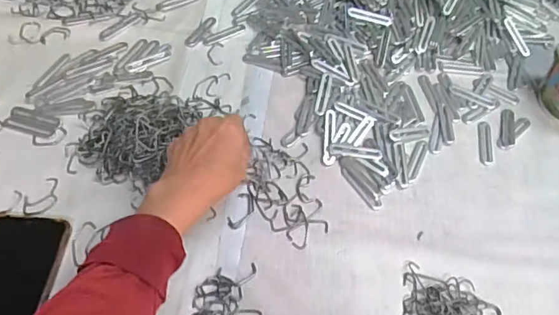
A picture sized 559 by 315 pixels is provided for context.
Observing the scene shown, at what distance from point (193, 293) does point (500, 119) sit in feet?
1.311

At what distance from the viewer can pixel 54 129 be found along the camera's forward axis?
0.547m

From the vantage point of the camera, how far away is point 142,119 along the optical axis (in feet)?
1.671

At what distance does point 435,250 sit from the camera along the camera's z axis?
48.5 cm

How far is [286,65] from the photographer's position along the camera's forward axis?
60.4cm

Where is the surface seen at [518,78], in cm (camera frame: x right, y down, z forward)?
(30.5, -10.1, 60.6)

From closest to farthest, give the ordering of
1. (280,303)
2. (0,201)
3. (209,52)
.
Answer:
(280,303)
(0,201)
(209,52)

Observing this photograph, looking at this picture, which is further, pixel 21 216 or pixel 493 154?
pixel 493 154

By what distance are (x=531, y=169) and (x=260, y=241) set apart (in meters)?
0.313

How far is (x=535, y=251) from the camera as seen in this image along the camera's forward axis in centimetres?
48.9

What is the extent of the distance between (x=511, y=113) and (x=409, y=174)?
0.535 ft

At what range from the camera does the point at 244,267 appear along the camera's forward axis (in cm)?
46.9

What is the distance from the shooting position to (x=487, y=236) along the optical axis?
1.625 ft

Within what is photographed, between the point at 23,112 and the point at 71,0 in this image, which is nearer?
the point at 23,112

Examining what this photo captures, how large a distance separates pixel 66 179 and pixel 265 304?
0.798ft

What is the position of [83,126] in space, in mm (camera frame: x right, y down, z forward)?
(-216, -34, 549)

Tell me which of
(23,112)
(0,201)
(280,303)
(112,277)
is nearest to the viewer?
(112,277)

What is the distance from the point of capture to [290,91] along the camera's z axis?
1.920 ft

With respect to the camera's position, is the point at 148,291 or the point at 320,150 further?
the point at 320,150

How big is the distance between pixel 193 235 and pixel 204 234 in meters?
0.011

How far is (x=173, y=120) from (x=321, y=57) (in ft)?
0.654

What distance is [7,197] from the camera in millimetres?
506

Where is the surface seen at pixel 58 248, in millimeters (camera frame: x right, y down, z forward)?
(-203, 84, 464)
